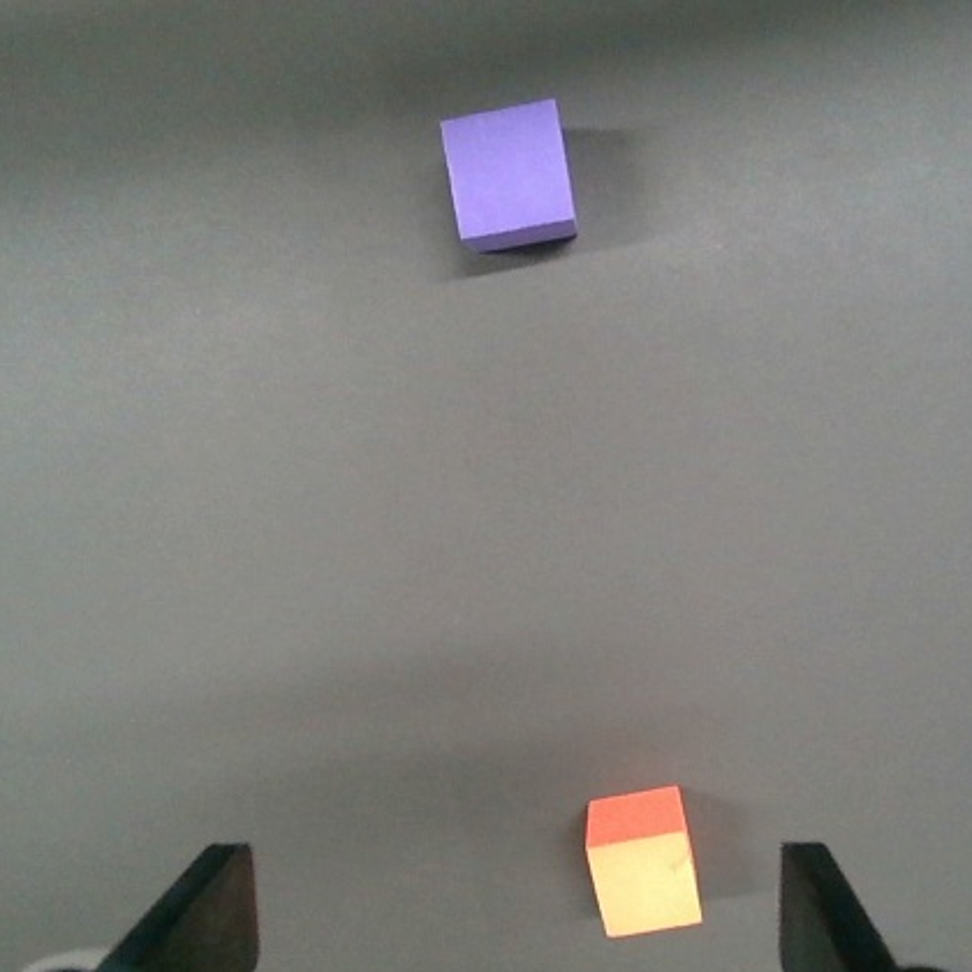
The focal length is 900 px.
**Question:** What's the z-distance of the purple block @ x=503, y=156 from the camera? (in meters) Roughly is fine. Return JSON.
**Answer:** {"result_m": 0.46}

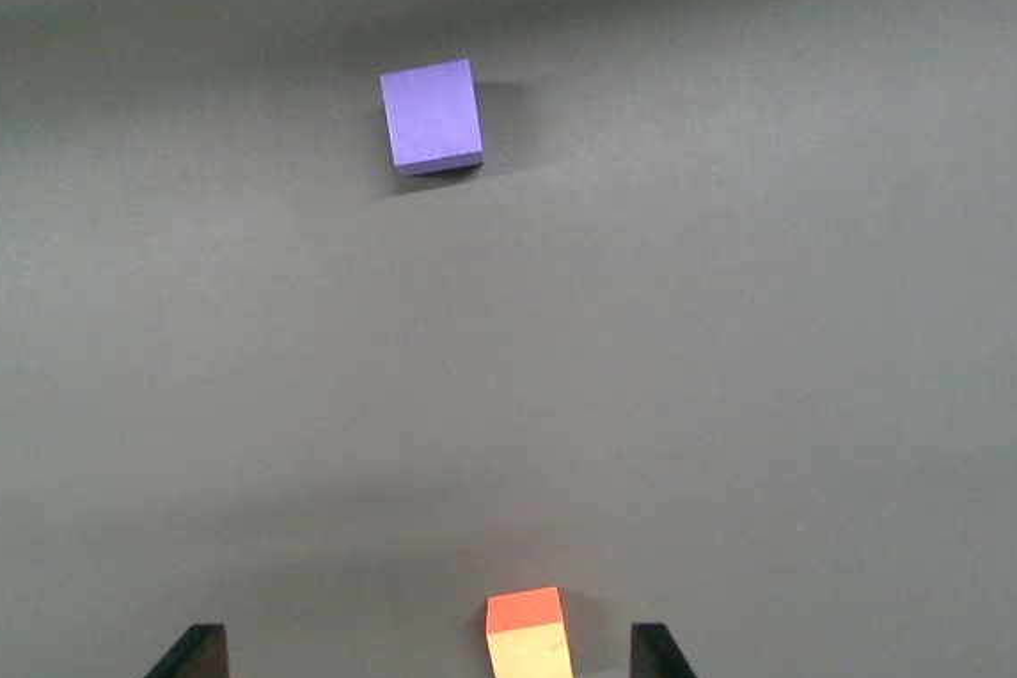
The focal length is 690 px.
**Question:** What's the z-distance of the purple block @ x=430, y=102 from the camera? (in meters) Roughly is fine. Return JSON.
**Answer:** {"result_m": 0.46}

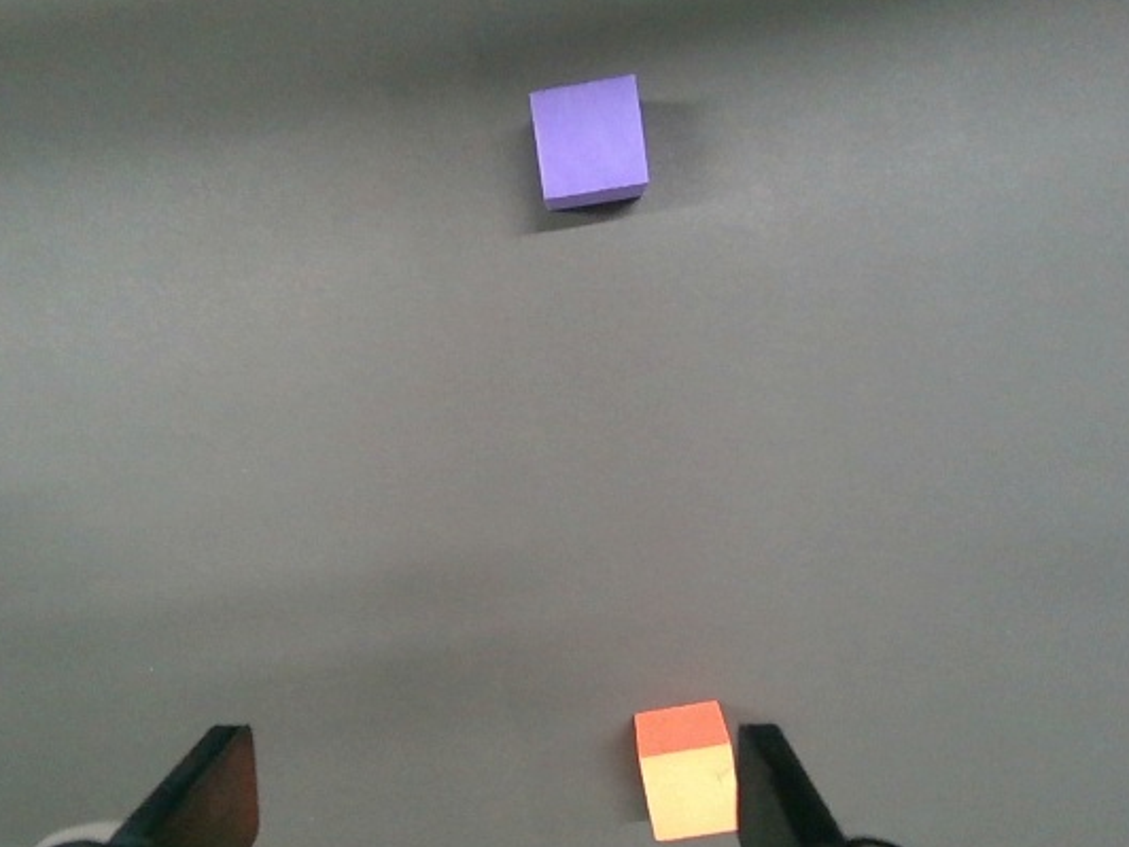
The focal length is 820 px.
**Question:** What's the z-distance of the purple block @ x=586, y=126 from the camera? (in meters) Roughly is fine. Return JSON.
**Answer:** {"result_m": 0.47}

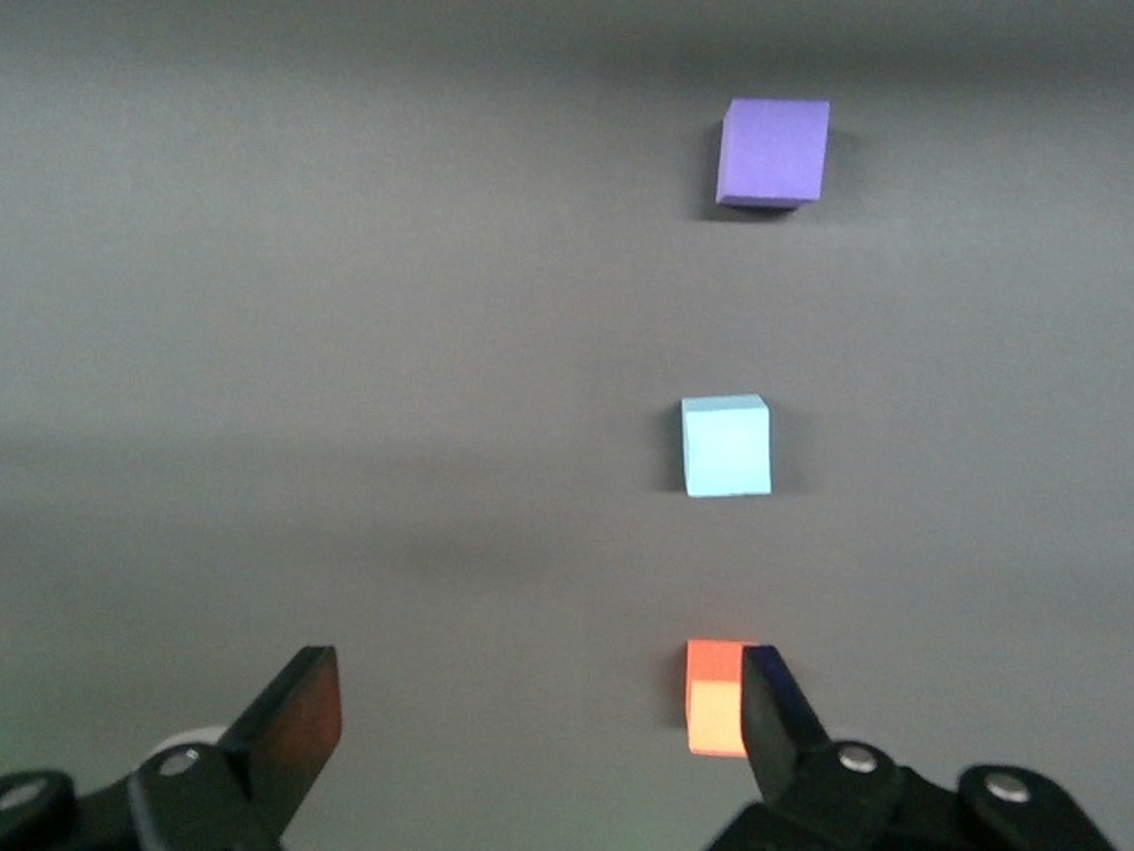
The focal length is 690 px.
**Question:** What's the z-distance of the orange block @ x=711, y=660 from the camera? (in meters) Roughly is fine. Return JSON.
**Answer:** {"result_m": 0.55}

